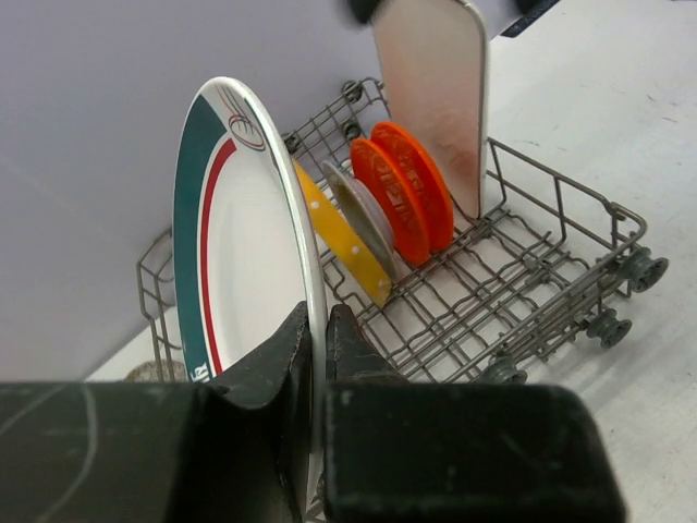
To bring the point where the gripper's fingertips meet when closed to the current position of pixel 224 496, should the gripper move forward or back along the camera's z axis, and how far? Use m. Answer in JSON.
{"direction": "back", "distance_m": 0.102}

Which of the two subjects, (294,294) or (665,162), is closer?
(294,294)

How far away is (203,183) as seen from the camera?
240 mm

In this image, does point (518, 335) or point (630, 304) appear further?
point (630, 304)

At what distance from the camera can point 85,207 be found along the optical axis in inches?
21.55

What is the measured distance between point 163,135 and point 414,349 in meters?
0.41

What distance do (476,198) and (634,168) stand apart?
6.36 inches

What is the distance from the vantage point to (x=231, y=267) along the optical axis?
0.23m

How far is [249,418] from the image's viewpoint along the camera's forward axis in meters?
0.04

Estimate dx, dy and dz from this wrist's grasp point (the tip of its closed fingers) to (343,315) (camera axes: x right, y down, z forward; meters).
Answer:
(0.006, -0.002, -0.023)

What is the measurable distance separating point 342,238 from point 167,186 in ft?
1.11

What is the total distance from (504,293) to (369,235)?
14.5 cm

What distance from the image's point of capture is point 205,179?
23.7cm

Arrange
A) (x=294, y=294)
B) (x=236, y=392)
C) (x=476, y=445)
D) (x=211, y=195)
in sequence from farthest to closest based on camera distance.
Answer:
(x=211, y=195), (x=294, y=294), (x=236, y=392), (x=476, y=445)

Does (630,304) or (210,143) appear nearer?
(210,143)

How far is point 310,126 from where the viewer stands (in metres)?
0.64

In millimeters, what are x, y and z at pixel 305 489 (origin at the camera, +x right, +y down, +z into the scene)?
(-8, 54, 102)

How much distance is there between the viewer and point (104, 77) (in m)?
0.48

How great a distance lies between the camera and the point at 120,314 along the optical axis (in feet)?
2.12

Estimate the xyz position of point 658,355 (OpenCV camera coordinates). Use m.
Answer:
(0.249, 0.071, 0.331)

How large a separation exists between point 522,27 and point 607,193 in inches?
15.01

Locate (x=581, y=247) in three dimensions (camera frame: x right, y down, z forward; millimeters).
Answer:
(233, -17, 411)

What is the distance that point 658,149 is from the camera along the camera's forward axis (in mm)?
432

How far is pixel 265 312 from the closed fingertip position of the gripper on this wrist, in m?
0.06

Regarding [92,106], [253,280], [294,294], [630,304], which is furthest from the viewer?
[92,106]

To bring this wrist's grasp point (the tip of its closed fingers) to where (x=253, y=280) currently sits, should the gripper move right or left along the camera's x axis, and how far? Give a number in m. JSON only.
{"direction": "left", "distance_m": 0.038}

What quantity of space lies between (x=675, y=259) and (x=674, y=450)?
0.530 ft
